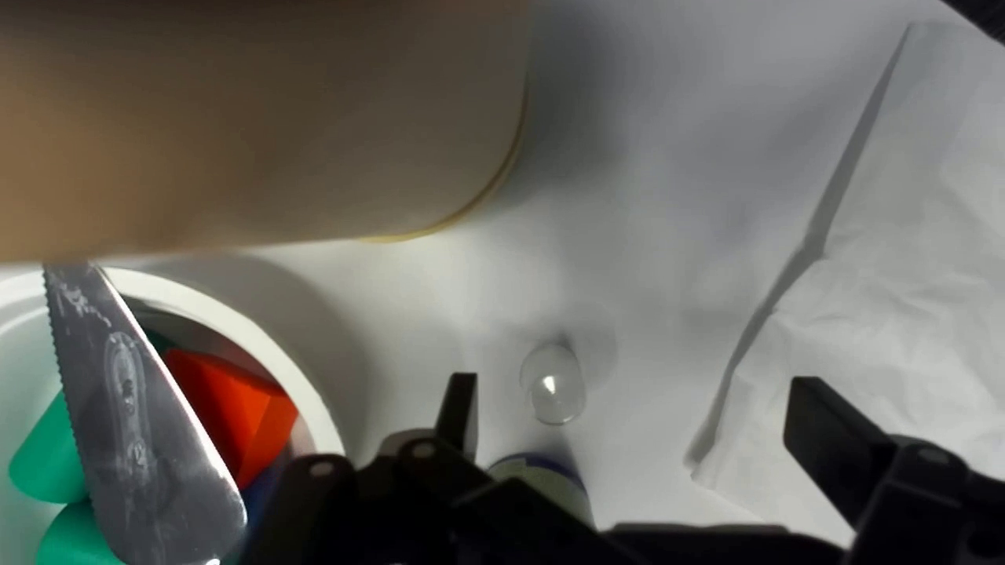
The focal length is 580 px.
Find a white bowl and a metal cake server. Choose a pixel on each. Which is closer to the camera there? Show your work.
White bowl: pixel (29, 375), depth ≈ 20.9 cm
Metal cake server: pixel (166, 497), depth ≈ 18.2 cm
Depths: 18.2 < 20.9
Answer: metal cake server
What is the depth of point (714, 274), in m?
0.23
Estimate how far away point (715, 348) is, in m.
0.23
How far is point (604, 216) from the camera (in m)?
0.23
